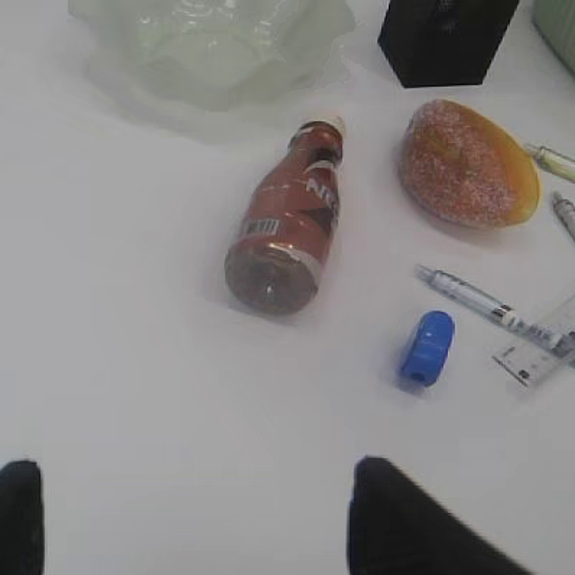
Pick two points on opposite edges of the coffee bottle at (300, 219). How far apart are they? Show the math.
Real size ≈ 5.5 cm
Edge pixels: (248, 203), (335, 231)
Size in pixels = √((335 - 248)² + (231 - 203)²) = 91 px
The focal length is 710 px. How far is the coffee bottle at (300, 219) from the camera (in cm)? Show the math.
Depth = focal length × real size / size in pixels = 710 × 5.5 / 91 = 42.9 cm
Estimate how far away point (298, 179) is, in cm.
43.3
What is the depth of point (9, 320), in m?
0.423
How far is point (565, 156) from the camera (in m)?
0.539
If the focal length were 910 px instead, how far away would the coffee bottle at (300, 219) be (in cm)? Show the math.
Depth = focal length × real size / size in pixels = 910 × 5.5 / 91 = 55.0 cm
